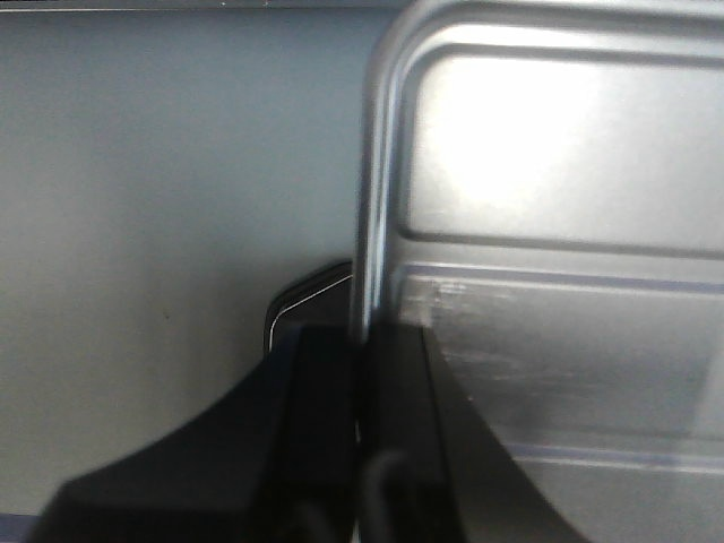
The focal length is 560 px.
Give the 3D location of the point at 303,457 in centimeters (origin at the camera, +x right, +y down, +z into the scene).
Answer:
(-0.6, 2.8, 7.4)

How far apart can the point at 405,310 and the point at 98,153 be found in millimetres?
897

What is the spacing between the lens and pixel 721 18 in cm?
10.6

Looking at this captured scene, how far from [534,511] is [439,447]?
0.64 inches

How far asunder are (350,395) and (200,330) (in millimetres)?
918

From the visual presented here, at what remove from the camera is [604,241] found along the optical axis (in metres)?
0.124

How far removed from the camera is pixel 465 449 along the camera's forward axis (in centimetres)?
7.4

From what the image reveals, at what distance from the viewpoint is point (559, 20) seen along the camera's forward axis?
107 millimetres

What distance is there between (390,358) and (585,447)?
7.0 centimetres

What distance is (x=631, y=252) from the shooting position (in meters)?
0.123

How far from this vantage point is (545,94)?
4.45 inches

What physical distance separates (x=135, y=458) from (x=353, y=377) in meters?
0.040

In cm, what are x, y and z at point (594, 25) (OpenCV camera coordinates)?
(4.7, -4.2, 10.7)

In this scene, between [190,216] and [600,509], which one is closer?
[600,509]

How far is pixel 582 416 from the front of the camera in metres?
0.137

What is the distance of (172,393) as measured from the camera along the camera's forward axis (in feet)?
3.210

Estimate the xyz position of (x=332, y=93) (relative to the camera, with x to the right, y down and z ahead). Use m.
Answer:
(-0.028, -0.247, 0.900)

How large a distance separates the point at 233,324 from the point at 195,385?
12.7 cm

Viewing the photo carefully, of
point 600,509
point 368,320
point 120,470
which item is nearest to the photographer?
point 120,470

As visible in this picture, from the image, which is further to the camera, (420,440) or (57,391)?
(57,391)

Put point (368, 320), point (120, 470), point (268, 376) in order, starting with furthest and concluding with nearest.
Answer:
1. point (368, 320)
2. point (268, 376)
3. point (120, 470)

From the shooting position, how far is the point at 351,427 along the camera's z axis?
81mm

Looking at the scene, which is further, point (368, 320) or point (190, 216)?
point (190, 216)
